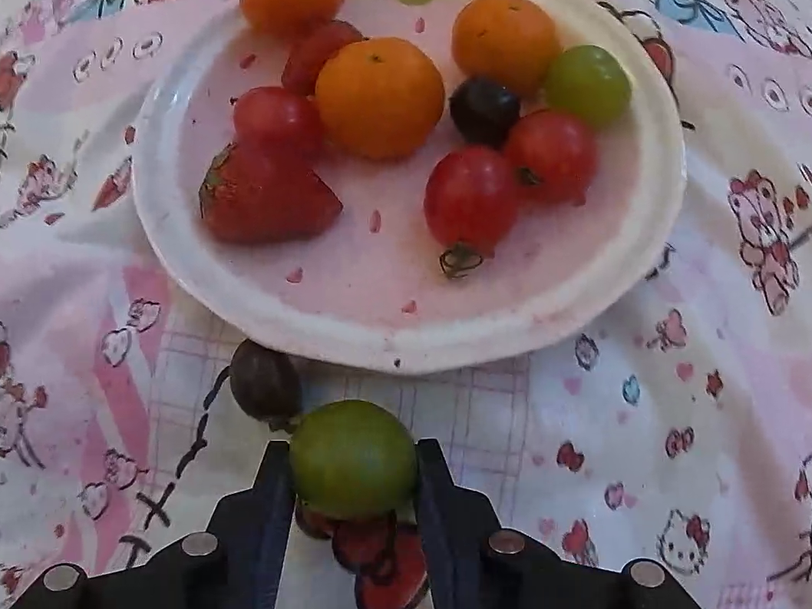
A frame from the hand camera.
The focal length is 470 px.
Query: With respect to the image's vertical axis, is the green grape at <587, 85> displaced down or up from the strawberry at <259, 196>?
Result: up
Query: width of the lime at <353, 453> less than 5 centimetres?
Result: yes
Query: right or left: where does the strawberry at <259, 196> have to go to get to the green grape?
Result: right
Query: To bring the green grape to the lime, is the motion to the right or to the left in the image?
Result: left
Query: Which vertical direction in the image is the strawberry at <259, 196> from the lime? Answer up or down.
Result: up
